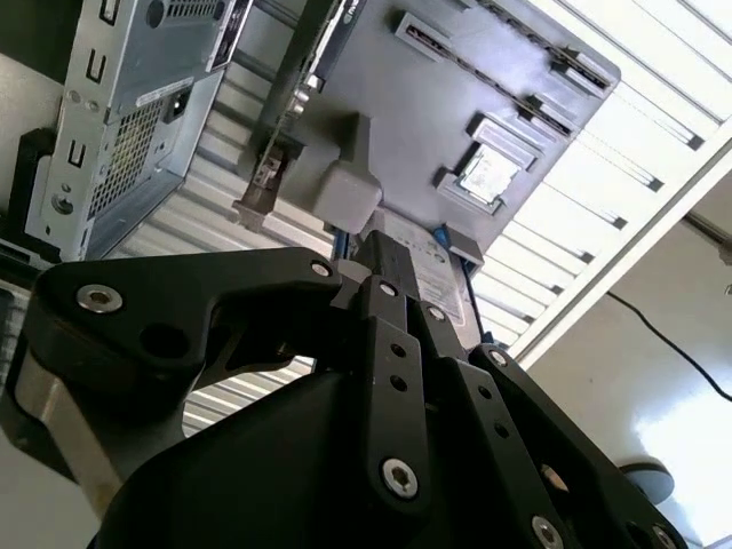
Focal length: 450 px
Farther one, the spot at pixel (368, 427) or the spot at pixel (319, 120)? Seen from the camera, of the spot at pixel (368, 427) and the spot at pixel (319, 120) the further one is the spot at pixel (319, 120).
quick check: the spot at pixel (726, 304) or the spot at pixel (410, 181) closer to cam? Of the spot at pixel (726, 304) and the spot at pixel (410, 181), the camera is closer to the spot at pixel (410, 181).
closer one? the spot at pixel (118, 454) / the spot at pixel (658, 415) Of the spot at pixel (118, 454) and the spot at pixel (658, 415), the camera is closer to the spot at pixel (118, 454).
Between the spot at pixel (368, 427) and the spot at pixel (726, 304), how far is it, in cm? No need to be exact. In the real scene, the spot at pixel (726, 304) and the spot at pixel (368, 427) are separated by 177 cm, point to point.
